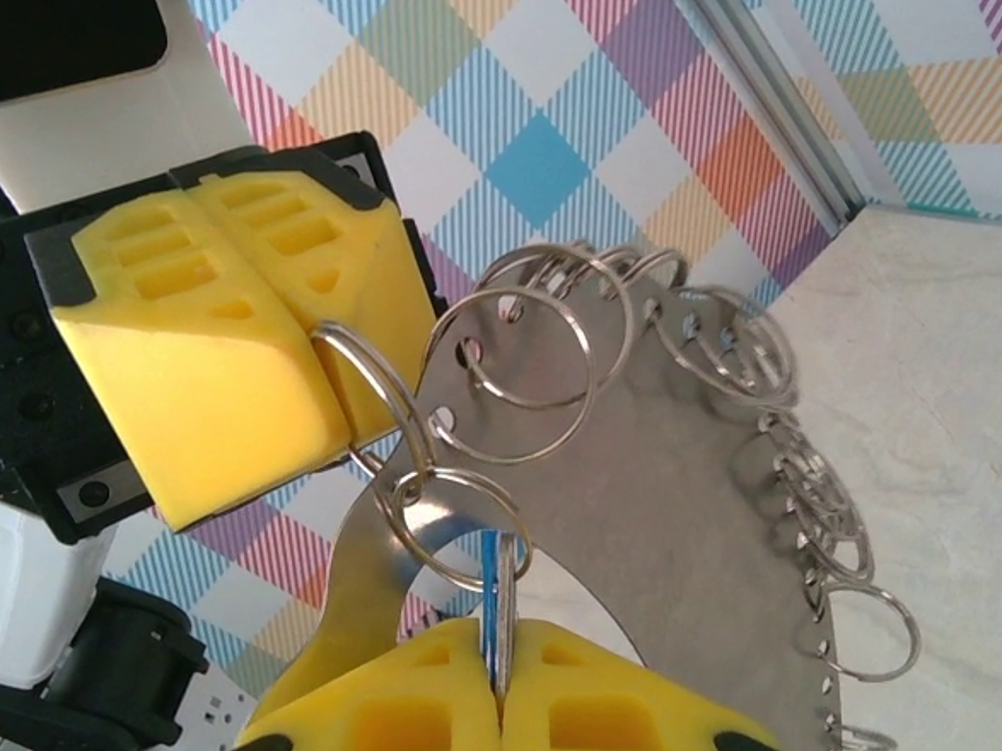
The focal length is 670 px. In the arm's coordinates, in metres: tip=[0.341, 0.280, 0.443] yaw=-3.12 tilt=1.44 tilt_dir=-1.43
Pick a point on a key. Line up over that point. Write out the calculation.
Key: pixel (501, 598)
Going straight down, the gripper lands: below the image
Error right in the image ≈ 0.012 m
Error up in the image ≈ -0.002 m
Image right, in the arm's axes = (cos(yaw), sin(yaw)) = (cos(-3.12), sin(-3.12)) = (-1.000, -0.022)
Image up, in the arm's axes = (-sin(yaw), cos(yaw)) = (0.022, -1.000)
Move = error right · image right + error up · image up = 0.012 · (-1.000, -0.022) + (-0.002) · (0.022, -1.000) = (-0.012, 0.002) m
Target = tip + move = (0.341, 0.280) + (-0.012, 0.002) = (0.329, 0.282) m
Length of the move = √((-0.012)² + 0.002²) = 0.012 m
Lined up before the move (within 0.02 m)? 0.012 < 0.02, so yes
